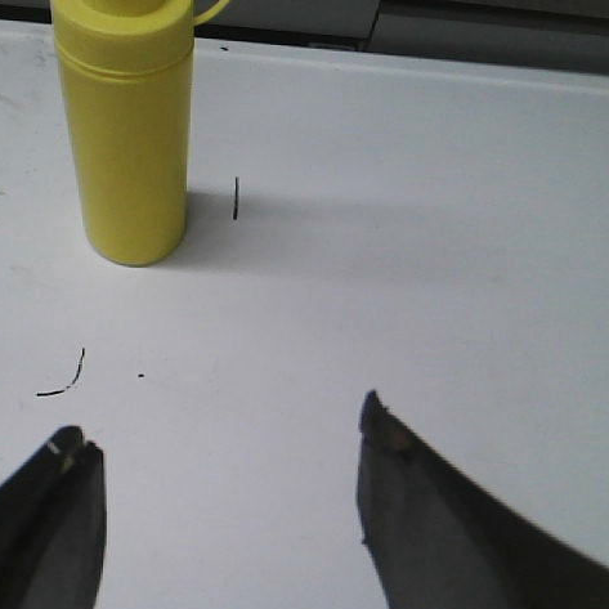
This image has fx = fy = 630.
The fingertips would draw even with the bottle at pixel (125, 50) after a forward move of 184 millimetres.
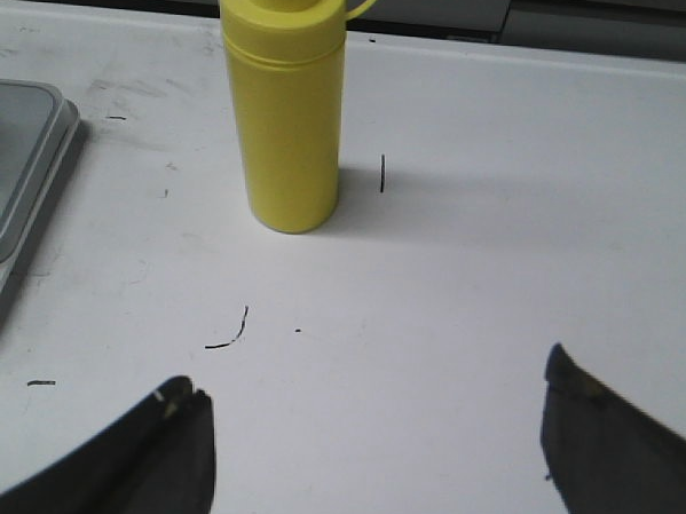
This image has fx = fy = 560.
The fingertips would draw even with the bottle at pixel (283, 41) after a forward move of 184 millimetres.
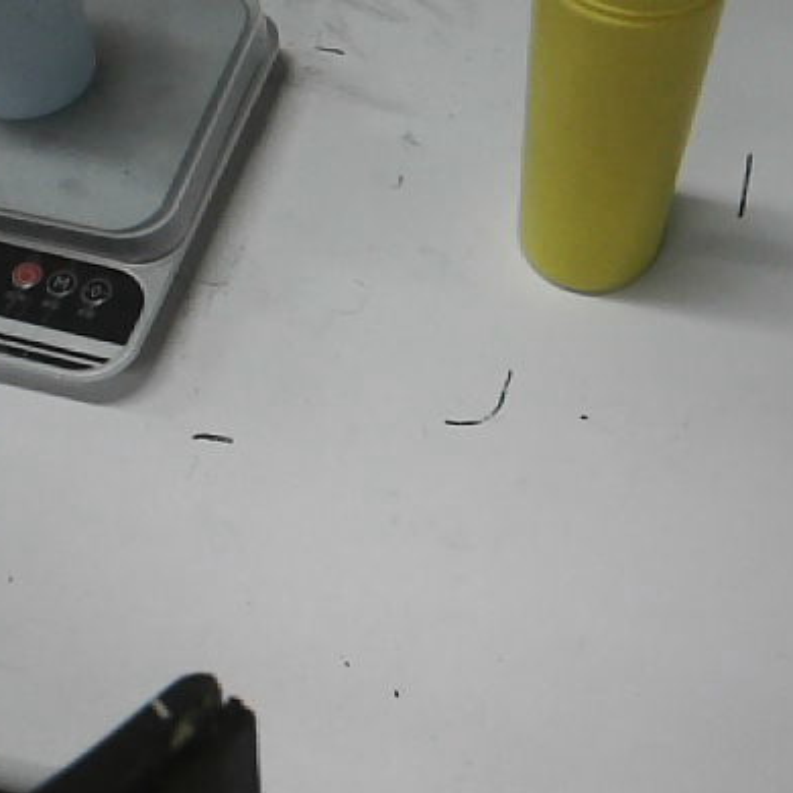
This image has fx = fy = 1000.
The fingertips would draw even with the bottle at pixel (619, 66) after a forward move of 262 millimetres.
